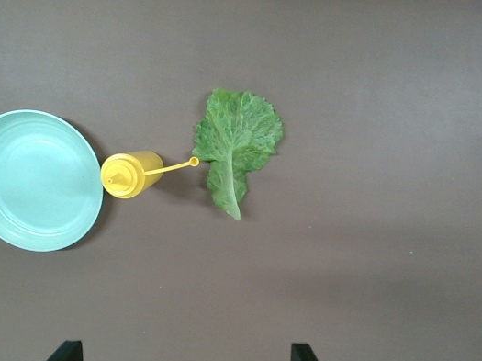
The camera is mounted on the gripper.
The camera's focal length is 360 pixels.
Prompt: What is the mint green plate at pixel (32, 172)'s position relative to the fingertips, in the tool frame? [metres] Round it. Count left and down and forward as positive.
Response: (+0.25, -0.09, +0.36)

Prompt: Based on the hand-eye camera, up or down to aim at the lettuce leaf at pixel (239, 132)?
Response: up

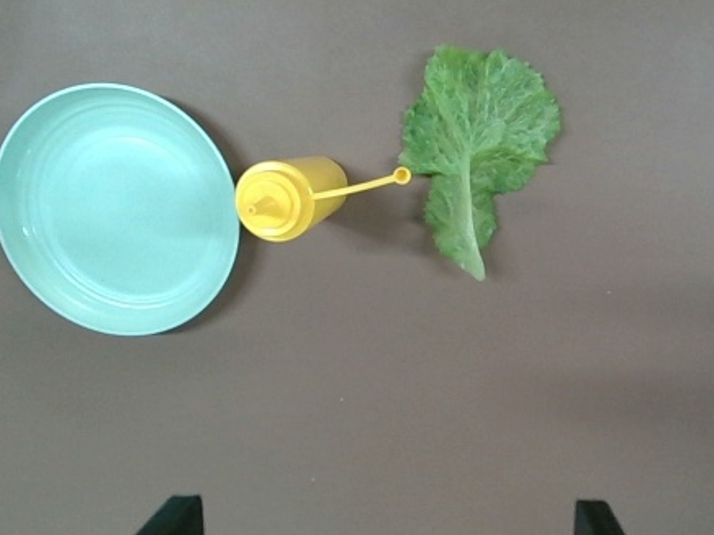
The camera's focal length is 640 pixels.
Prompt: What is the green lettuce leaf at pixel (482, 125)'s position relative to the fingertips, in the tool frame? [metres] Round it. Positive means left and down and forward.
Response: (-0.05, -0.14, +0.33)

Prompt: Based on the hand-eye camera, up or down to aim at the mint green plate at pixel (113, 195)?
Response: up

